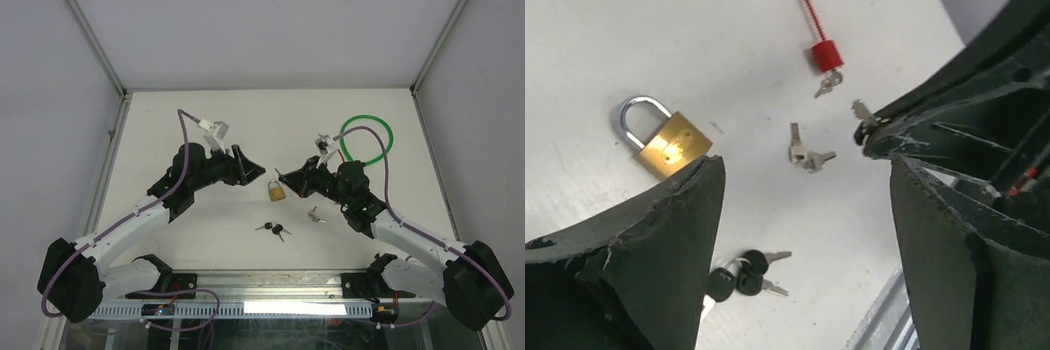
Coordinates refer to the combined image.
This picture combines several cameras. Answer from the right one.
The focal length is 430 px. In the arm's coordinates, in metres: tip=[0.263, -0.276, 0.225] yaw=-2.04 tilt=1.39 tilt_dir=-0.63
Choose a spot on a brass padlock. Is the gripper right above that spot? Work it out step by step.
Brass padlock: at (665, 140)
Going straight down, the gripper lands at: (620, 237)
Error right in the picture ~ 0.013 m
Error up in the picture ~ 0.068 m
Picture right, in the arm's axes = (cos(yaw), sin(yaw)) = (cos(-2.04), sin(-2.04)) = (-0.452, -0.892)
Picture up, in the arm's axes = (-sin(yaw), cos(yaw)) = (0.892, -0.452)
Move = error right * picture right + error up * picture up = 0.013 * (-0.452, -0.892) + 0.068 * (0.892, -0.452) = (0.055, -0.042) m
Goal = tip + move = (0.263, -0.276) + (0.055, -0.042) = (0.318, -0.318) m
Length of the move = sqrt(0.055**2 + (-0.042)**2) = 0.069 m
Lined up (within 0.02 m)? 0.069 >= 0.02, so no
